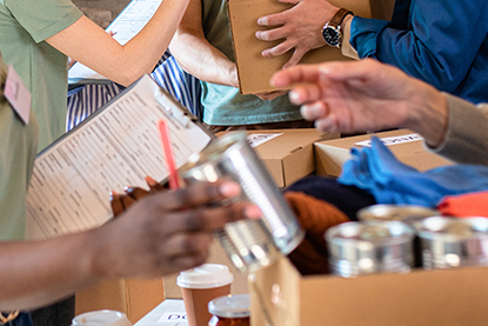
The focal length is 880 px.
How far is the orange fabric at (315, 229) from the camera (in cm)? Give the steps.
Edge pixels: (304, 192), (304, 275)
True span ≈ 6.8 cm
Span in pixels = 275 − 192 = 83 px
Depth = focal length × true span ÷ span in pixels = 880 × 6.8 ÷ 83 = 72.1 cm
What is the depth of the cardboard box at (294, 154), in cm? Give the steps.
Edge pixels: (248, 136), (331, 136)
True span ≈ 19.2 cm
Span in pixels = 331 − 248 = 83 px
Depth = focal length × true span ÷ span in pixels = 880 × 19.2 ÷ 83 = 203.6 cm
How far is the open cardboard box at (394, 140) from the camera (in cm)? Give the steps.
Edge pixels: (315, 168), (449, 160)
True span ≈ 29.7 cm
Span in pixels = √((449 − 315)² + (168 − 160)²) = 134 px
Depth = focal length × true span ÷ span in pixels = 880 × 29.7 ÷ 134 = 195.0 cm
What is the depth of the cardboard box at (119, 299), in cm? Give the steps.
Edge pixels: (75, 299), (164, 299)
True span ≈ 21.1 cm
Span in pixels = 164 − 75 = 89 px
Depth = focal length × true span ÷ span in pixels = 880 × 21.1 ÷ 89 = 208.6 cm
